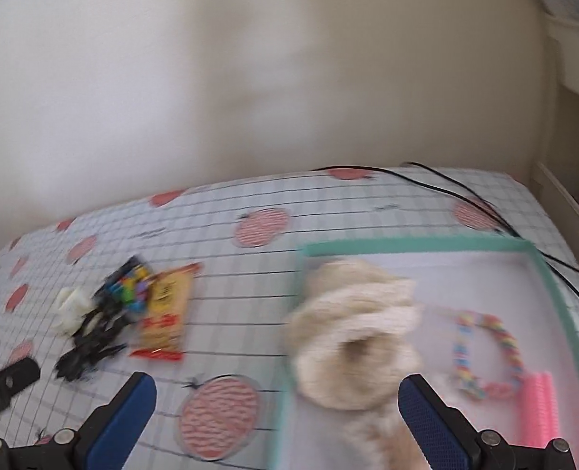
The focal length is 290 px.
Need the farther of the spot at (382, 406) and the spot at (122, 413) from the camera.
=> The spot at (382, 406).
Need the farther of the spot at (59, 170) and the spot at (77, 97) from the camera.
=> The spot at (59, 170).
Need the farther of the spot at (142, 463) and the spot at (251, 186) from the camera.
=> The spot at (251, 186).
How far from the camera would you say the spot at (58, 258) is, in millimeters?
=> Approximately 408 mm.
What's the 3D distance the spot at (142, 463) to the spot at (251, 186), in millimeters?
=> Approximately 365 mm.
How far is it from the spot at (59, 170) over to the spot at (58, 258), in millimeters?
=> Approximately 268 mm.
